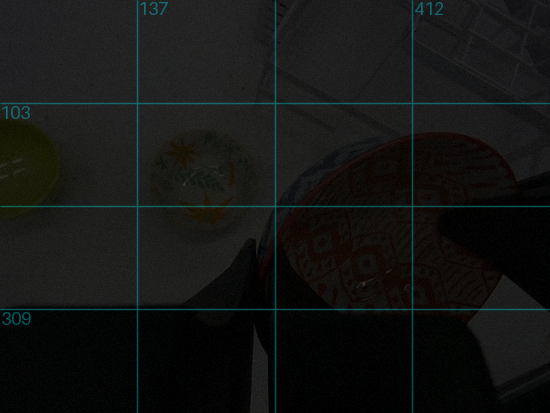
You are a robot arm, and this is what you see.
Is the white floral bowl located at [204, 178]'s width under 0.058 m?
no
